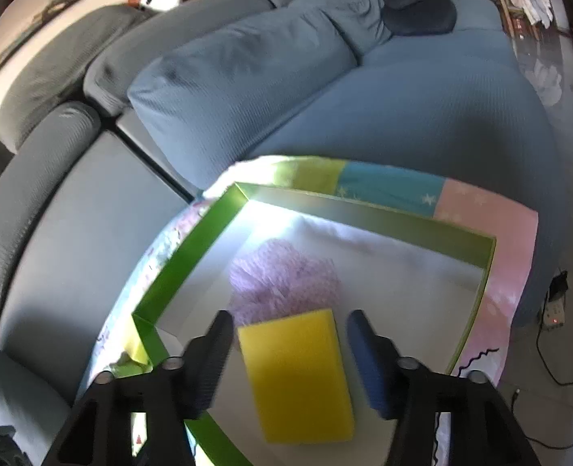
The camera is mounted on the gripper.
Compare the depth of point <399, 300> and point <363, 58>. Which is farther?
Answer: point <363, 58>
Please tell me whether point <385, 64> or point <457, 320> is farther from the camera.
Answer: point <385, 64>
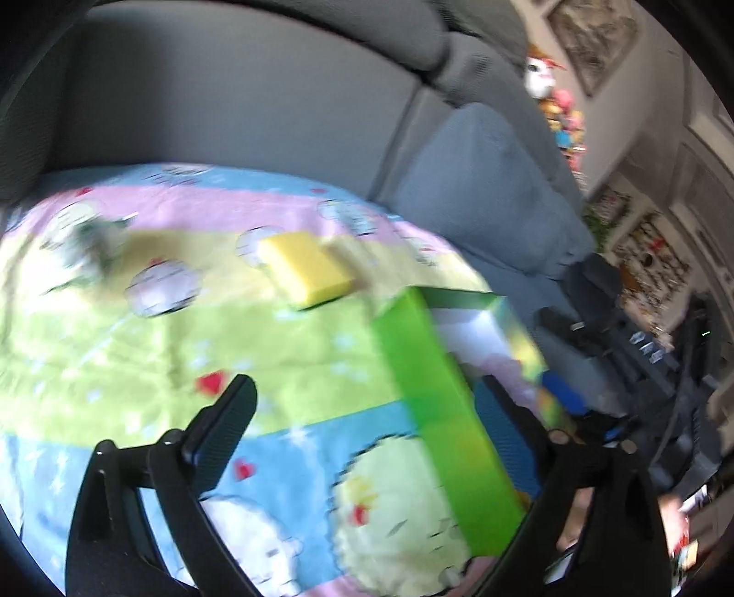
Compare the depth of point <303, 415> and point <526, 218>. Which is farther?
Answer: point <526, 218>
Please tell me whether point <264, 218> or point <299, 168> is farther from the camera.
Answer: point <299, 168>
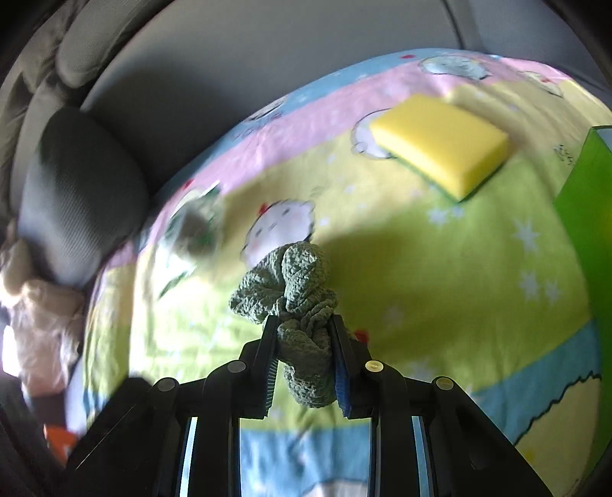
Compare the depth of point <107, 307> and point <453, 108>. Which is farther?
Answer: point <107, 307>
Please tell me whether point <213, 122> or point <424, 410> is farther from the camera.
Answer: point <213, 122>
